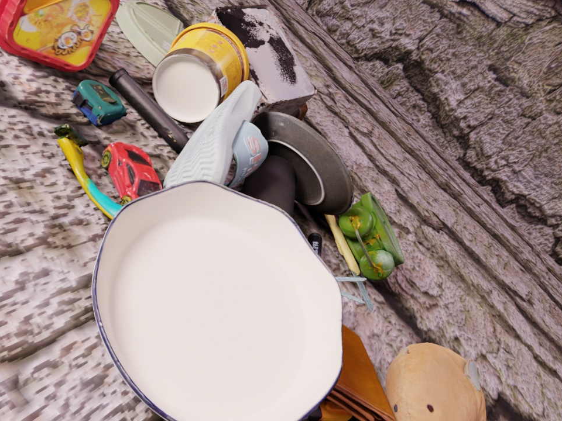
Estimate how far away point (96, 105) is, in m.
0.58
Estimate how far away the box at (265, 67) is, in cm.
91.0
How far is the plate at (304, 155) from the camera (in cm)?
72.7
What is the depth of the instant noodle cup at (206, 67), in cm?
73.9
